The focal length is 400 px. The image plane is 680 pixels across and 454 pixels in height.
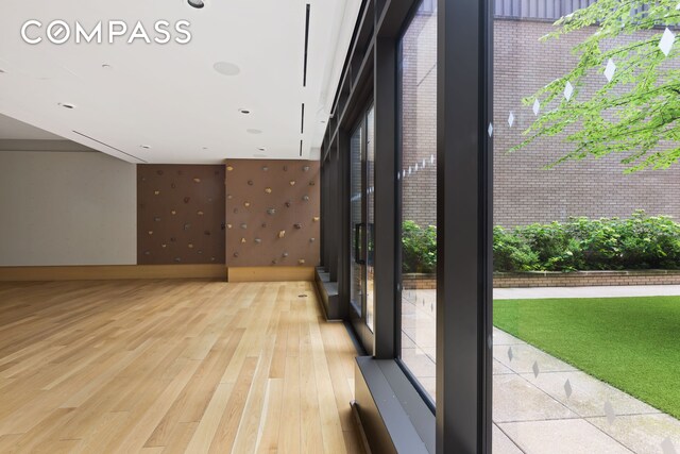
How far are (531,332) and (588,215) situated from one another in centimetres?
37

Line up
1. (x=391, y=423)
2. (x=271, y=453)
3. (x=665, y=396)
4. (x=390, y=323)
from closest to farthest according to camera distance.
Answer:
1. (x=665, y=396)
2. (x=391, y=423)
3. (x=271, y=453)
4. (x=390, y=323)

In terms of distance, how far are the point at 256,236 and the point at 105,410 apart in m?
6.69

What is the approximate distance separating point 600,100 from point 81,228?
36.3 feet

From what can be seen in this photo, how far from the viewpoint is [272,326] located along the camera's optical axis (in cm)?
473

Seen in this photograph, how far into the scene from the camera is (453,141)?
4.33 feet

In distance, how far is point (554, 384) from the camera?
3.14ft

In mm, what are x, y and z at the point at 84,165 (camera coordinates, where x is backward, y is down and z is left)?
(-9539, -1486, 6164)

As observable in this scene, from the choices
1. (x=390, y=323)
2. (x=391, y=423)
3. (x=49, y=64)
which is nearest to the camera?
(x=391, y=423)

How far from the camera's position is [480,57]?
1.33 metres

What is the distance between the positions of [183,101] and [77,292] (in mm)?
4907

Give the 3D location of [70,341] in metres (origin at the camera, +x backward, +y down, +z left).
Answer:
(-4.18, 1.21, 2.84)

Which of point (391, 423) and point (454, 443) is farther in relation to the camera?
point (391, 423)

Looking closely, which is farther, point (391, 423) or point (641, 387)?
point (391, 423)

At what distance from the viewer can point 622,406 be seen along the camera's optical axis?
2.43ft

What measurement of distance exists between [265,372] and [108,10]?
114 inches

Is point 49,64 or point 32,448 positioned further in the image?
point 49,64

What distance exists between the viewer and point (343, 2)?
10.3 ft

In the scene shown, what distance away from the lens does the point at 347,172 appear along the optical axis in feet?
15.9

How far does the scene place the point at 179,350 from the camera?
3832 millimetres

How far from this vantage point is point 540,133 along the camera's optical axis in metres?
1.01

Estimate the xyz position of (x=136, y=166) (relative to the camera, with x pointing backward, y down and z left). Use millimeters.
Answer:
(-9719, -1488, 5000)

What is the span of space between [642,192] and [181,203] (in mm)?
10124
